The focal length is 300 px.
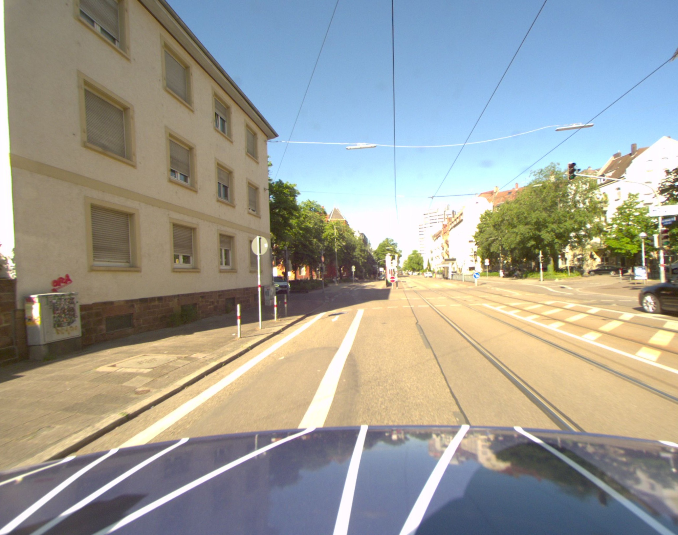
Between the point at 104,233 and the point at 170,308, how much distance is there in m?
2.93

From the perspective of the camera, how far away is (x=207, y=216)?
41.0 feet

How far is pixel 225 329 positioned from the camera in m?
10.3

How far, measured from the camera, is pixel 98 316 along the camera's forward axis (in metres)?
7.90

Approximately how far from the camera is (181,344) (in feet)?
27.1

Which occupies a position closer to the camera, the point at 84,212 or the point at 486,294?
the point at 84,212

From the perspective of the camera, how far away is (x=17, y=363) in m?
6.30

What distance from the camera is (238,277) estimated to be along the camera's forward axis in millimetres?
14520

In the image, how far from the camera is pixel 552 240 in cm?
3047

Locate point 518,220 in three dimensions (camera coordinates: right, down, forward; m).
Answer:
(20.29, -5.22, 31.90)

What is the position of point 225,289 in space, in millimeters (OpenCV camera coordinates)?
(-4812, 983, 13389)

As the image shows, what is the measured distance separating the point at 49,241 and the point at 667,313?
15294mm

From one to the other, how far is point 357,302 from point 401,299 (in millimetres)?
3232

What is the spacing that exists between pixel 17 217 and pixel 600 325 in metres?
14.2

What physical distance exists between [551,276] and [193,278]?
3636cm

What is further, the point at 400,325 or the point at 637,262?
the point at 637,262

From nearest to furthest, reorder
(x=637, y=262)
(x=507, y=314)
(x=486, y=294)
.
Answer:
1. (x=507, y=314)
2. (x=486, y=294)
3. (x=637, y=262)

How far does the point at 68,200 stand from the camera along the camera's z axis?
7458 millimetres

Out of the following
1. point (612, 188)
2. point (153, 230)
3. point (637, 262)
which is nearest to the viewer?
point (153, 230)

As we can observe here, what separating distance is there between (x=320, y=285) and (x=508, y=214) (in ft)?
81.9

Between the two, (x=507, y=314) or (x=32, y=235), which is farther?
(x=507, y=314)

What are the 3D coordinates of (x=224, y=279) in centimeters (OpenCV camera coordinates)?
(-483, 52, 1342)

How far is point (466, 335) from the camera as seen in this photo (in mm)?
7749
